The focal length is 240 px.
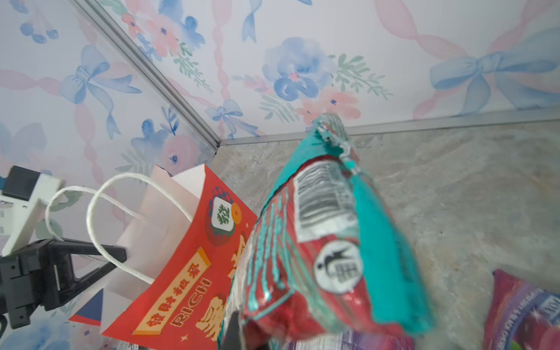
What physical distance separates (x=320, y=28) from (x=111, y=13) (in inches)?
19.99

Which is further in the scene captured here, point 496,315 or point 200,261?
point 496,315

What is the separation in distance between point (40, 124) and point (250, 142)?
506 mm

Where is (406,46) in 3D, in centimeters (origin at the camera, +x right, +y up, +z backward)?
(19.6, 19.1, -42.7)

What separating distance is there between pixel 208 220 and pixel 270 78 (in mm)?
401

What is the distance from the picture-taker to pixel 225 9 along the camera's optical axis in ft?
1.529

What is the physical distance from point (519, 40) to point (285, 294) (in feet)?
1.584

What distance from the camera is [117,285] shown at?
0.269 meters

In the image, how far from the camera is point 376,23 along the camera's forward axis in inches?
16.20

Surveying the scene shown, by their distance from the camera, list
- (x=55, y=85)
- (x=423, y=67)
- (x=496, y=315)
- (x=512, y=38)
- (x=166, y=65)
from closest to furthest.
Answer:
(x=496, y=315) → (x=512, y=38) → (x=423, y=67) → (x=55, y=85) → (x=166, y=65)

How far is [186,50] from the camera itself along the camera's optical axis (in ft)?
1.877

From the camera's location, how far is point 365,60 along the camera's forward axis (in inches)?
18.32

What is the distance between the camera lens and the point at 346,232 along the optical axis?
73 mm

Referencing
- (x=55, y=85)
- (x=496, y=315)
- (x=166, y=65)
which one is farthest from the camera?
(x=166, y=65)

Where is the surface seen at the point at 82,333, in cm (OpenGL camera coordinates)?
(-49.5, -37.2, -52.2)

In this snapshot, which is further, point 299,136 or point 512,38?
point 299,136

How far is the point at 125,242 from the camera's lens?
281mm

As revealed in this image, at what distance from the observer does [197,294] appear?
25.3cm

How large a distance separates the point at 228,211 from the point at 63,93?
52.8 cm

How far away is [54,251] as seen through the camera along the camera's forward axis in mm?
226

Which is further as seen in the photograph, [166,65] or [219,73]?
[166,65]

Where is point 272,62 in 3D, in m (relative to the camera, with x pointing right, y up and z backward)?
(-0.021, 0.223, -0.529)

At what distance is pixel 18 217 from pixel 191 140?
0.589 metres
